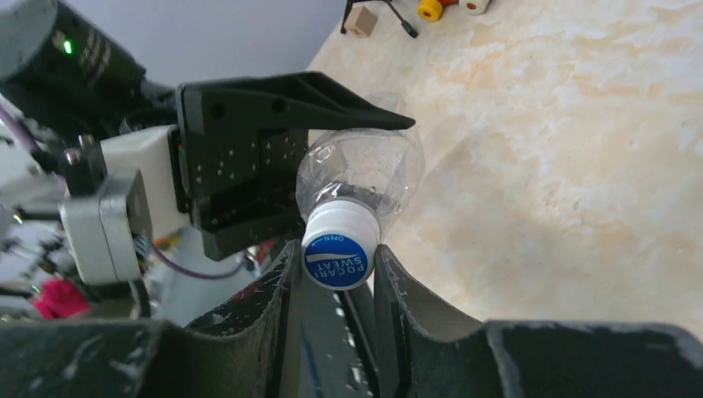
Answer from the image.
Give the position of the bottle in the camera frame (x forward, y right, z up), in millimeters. (178, 5, 17)
